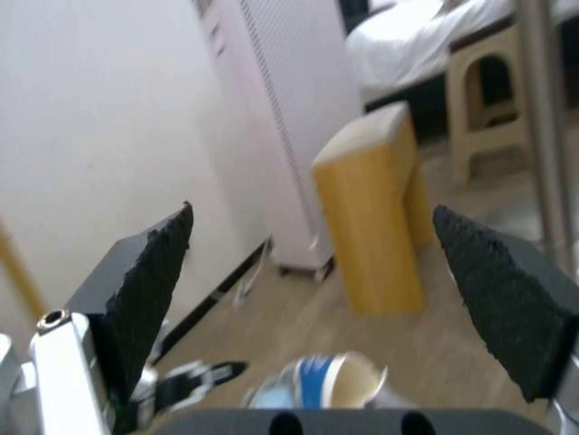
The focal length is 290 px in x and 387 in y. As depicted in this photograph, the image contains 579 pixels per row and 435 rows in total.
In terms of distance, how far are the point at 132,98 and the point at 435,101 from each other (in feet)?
5.138

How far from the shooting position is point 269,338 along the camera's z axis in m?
1.060

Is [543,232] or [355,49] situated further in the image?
[355,49]

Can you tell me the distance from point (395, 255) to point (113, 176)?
3.746 ft

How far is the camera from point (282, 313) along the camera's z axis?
1.148 meters

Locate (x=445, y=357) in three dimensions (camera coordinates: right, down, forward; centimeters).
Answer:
(38.5, 26.1, 71.9)

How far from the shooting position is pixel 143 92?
1.313 meters

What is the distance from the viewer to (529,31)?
68.0 cm

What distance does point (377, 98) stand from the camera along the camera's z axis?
1846 mm

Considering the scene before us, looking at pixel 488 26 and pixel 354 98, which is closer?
pixel 488 26

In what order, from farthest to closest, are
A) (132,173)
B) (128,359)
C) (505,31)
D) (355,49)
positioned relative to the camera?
(355,49) → (132,173) → (505,31) → (128,359)

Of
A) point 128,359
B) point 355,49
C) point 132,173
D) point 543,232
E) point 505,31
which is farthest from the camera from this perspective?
point 355,49

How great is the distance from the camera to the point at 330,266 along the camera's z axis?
1.256m

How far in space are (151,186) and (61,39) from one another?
524 millimetres

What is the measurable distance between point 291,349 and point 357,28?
1.595 metres

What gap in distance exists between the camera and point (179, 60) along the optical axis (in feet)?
4.667

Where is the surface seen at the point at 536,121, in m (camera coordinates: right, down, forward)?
(0.630, -0.181, 0.740)

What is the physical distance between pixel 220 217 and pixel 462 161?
1196mm

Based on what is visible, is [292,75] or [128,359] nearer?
[128,359]

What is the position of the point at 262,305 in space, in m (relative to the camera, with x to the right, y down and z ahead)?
(-0.117, 0.286, 1.258)

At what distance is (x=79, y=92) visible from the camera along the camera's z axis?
1155 mm

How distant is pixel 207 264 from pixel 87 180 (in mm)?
590

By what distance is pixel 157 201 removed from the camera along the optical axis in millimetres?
1348
